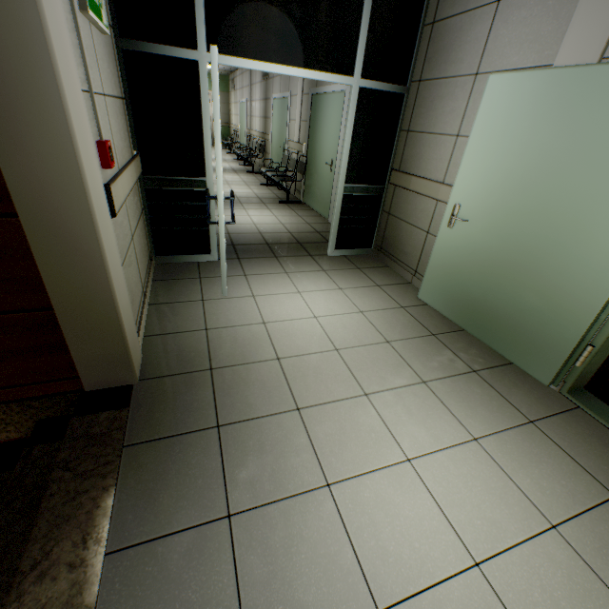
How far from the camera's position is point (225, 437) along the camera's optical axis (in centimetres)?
175

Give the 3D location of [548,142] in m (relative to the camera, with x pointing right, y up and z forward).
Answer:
(1.69, 1.12, 2.11)

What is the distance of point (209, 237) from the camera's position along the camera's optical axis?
3686 millimetres

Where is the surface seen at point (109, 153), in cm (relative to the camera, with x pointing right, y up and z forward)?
(-113, 88, 177)

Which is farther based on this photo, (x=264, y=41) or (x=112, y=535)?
(x=264, y=41)

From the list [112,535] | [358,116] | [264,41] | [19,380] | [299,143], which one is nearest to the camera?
[112,535]

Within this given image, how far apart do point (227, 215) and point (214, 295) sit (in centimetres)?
298

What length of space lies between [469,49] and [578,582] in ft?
12.6

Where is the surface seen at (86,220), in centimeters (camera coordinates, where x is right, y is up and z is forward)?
(-105, 40, 146)

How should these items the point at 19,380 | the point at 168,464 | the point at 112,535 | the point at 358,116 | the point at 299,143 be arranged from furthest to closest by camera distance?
the point at 299,143 > the point at 358,116 > the point at 19,380 > the point at 168,464 > the point at 112,535

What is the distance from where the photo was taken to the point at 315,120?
606 cm

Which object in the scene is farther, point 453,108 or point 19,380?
point 453,108

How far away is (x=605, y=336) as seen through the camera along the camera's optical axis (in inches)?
80.5

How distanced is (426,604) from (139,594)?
111 centimetres

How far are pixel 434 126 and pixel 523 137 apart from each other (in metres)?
1.24

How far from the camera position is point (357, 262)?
4234mm

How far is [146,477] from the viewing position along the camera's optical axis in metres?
1.52

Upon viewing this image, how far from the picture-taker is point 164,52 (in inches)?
106

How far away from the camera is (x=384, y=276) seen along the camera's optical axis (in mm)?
3906

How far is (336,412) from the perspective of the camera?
1975mm

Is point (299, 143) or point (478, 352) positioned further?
point (299, 143)

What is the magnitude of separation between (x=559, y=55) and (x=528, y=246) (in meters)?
1.31

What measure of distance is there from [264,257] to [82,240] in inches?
104
